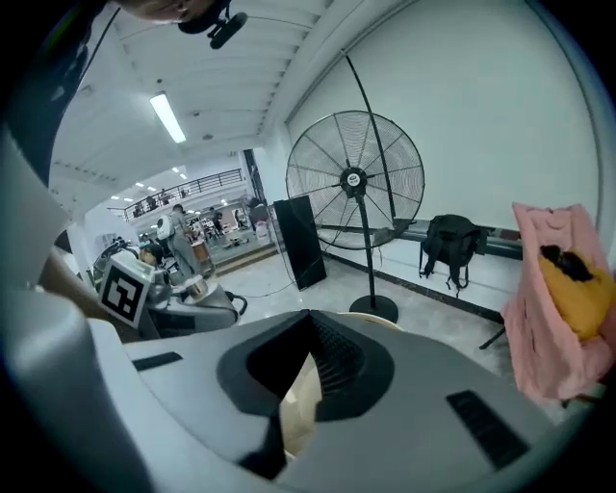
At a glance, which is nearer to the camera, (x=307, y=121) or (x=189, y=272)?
(x=307, y=121)

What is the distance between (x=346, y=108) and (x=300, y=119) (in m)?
1.104

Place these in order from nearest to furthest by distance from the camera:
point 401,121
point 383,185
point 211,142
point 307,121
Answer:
point 383,185, point 401,121, point 307,121, point 211,142

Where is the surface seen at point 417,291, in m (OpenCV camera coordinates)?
(1.067, 0.503, 1.213)

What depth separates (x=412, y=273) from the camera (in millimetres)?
1218

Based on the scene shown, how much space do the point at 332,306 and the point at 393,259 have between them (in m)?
0.793

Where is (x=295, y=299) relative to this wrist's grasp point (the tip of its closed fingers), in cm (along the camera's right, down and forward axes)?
(-15.2, 64.8, 153.8)

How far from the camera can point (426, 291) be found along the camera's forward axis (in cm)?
111.4

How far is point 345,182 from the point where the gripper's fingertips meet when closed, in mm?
859

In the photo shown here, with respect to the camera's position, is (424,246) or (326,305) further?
(326,305)

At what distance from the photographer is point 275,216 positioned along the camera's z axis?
153.3 centimetres

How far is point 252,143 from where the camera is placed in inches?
126.68

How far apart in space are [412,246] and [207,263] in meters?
3.960

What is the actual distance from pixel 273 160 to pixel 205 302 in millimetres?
3620

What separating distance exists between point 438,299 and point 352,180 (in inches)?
51.18

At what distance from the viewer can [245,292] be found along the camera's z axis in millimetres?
2041

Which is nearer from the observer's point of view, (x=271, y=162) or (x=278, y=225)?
(x=278, y=225)

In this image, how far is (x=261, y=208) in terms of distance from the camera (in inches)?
159.23

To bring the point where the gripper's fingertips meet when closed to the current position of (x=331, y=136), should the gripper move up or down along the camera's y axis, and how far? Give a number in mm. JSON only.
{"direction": "up", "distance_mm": 660}

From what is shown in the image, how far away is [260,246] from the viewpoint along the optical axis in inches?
139.03

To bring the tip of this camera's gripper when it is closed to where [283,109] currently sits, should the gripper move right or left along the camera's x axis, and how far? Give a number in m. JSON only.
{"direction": "left", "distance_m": 0.455}

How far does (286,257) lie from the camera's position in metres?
1.772

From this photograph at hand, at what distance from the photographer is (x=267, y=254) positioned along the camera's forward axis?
3306 millimetres

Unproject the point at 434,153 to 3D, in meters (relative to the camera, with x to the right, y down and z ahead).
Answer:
(1.033, -0.718, 0.877)

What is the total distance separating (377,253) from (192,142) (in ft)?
13.554

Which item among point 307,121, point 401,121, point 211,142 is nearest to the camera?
point 401,121

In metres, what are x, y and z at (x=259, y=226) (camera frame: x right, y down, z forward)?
(-1.304, -0.359, 3.679)
